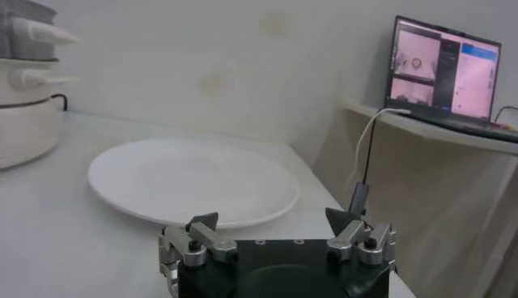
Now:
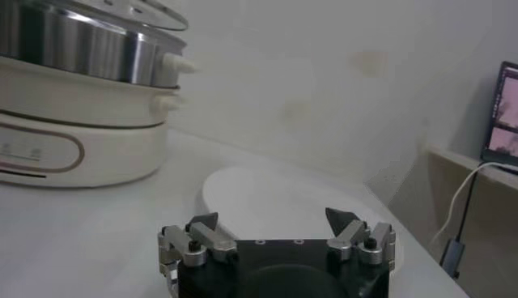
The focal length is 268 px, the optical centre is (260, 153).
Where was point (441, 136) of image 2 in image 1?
[353, 91]
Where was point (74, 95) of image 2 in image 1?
out of view
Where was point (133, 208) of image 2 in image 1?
[5, 194]
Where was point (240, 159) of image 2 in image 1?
[157, 135]
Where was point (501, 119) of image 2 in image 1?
[398, 70]
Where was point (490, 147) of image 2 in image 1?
[392, 97]
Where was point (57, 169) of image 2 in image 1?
out of view
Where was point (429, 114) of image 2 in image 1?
[340, 71]
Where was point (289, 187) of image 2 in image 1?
[202, 155]
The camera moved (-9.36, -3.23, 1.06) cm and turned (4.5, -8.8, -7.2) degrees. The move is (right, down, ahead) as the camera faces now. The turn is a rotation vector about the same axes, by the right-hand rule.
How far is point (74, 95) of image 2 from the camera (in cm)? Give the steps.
Match in image 1: out of view, so can't triangulate
Estimated depth ~ 31.1 cm
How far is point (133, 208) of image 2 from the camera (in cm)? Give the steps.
Match in image 1: (5, 194)
Lens distortion: small
Corrected for the turn = (5, 194) rotated by (-4.5, 8.8, 7.2) degrees = (68, 183)
Shift in x = 68 - 133 = -65 px
Pixels from centre = 68 - 260 = -192 px
Depth = (focal length * move right - pixels from centre * move ahead) / shift = (268 * (-9.36) - (-192) * 1.06) / (-65) = (-2508.48 - (-203.52)) / (-65) = -2304.96 / (-65) = 35.5 cm
